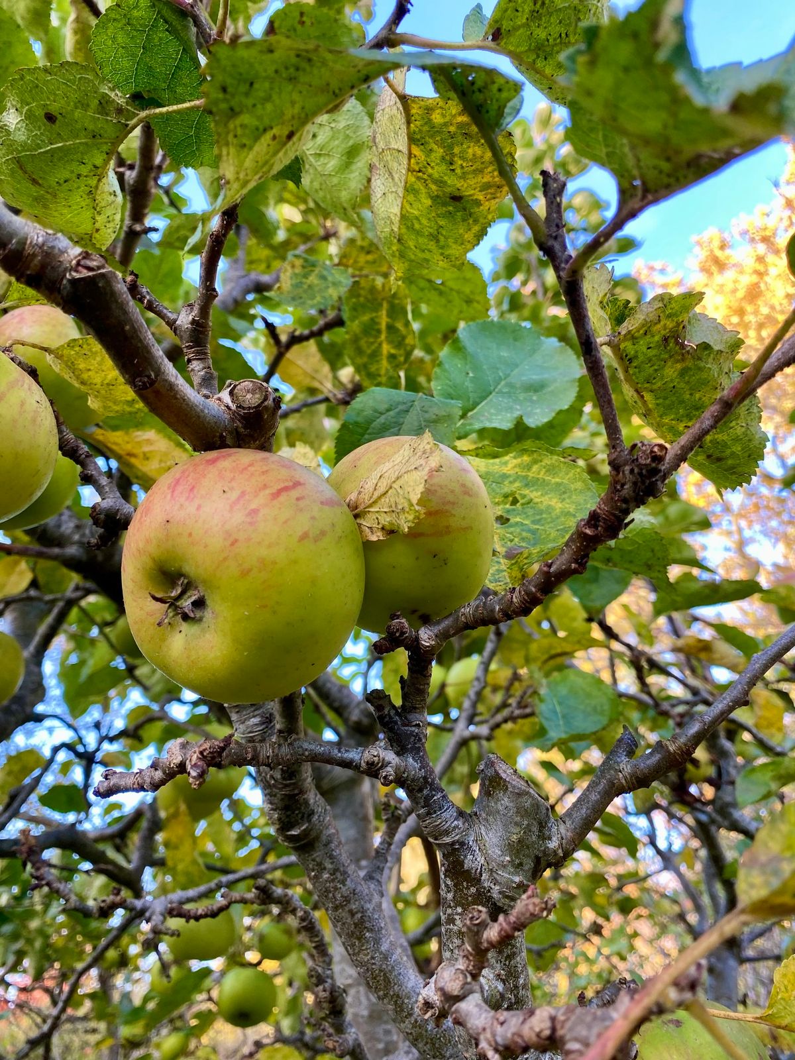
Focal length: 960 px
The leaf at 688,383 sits 12.5 inches from the camera.
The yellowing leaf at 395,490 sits 11.7 inches from the camera.
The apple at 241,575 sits 11.1 inches from the camera.
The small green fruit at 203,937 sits 30.9 inches from the camera.
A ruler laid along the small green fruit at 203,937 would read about 2.3 inches.
